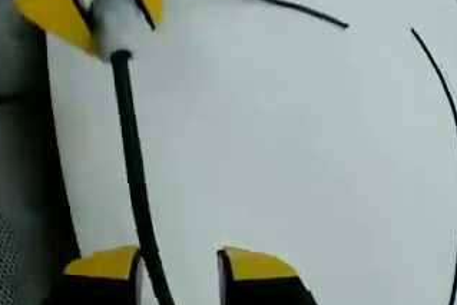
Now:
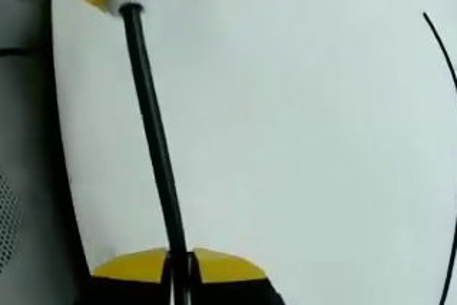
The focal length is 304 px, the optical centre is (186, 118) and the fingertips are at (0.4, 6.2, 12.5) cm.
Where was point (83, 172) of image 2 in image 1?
[83, 215]
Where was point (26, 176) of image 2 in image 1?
[28, 222]
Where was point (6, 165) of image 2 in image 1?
[8, 210]
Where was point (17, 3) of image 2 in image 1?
[15, 41]
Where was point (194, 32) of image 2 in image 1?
[183, 72]
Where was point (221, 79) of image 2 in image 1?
[212, 116]
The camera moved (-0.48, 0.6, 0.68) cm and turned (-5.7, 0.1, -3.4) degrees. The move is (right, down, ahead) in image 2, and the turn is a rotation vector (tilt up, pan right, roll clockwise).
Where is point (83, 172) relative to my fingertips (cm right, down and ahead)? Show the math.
In image 1: (83, 215)
Lens distortion: too large to triangulate
Depth by eye ~ 17.5 cm
Right of the camera ~ -6.2 cm
Down from the camera ~ 3.3 cm
Offset = (right, down, depth) - fingertips = (-6.2, 3.3, 17.5) - (0.4, 6.2, 12.5) = (-6.6, -2.9, 5.0) cm
Is that point where the fingertips would close? no
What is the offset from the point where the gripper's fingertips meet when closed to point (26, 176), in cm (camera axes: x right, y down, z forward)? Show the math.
In image 1: (28, 222)
Lens distortion: too large to triangulate
Depth by eye ~ 16.7 cm
Right of the camera ~ -9.9 cm
Down from the camera ~ 3.6 cm
Offset = (right, down, depth) - fingertips = (-9.9, 3.6, 16.7) - (0.4, 6.2, 12.5) = (-10.3, -2.6, 4.2) cm
Is that point where the fingertips would close? no
